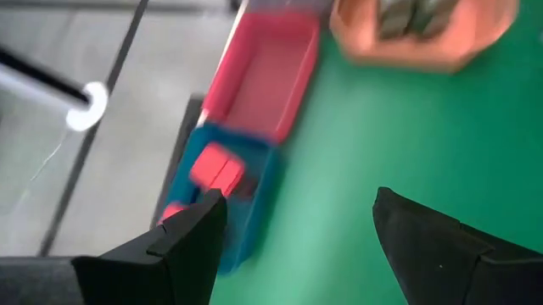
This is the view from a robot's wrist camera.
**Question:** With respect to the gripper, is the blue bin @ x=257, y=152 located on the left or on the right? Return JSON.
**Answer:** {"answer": "left"}

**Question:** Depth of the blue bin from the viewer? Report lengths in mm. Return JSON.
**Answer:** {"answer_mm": 439}

